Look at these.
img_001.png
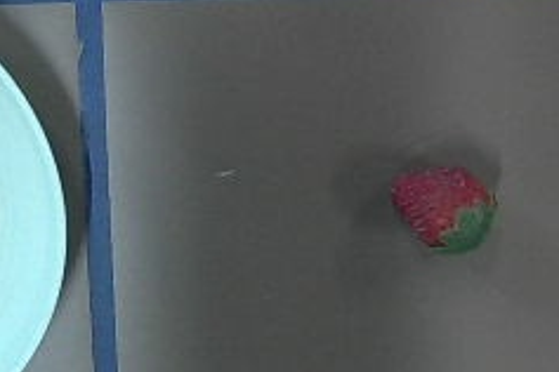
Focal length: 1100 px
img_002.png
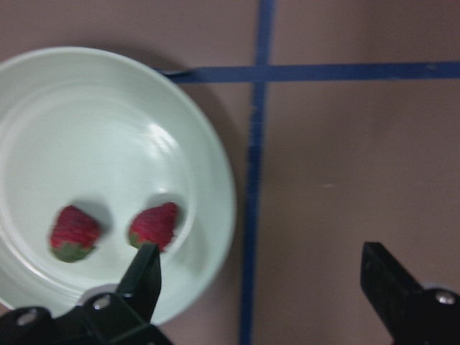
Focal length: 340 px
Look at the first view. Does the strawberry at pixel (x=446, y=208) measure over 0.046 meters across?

No

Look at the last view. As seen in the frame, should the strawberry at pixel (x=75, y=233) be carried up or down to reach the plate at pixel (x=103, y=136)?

up

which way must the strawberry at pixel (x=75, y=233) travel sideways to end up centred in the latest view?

right

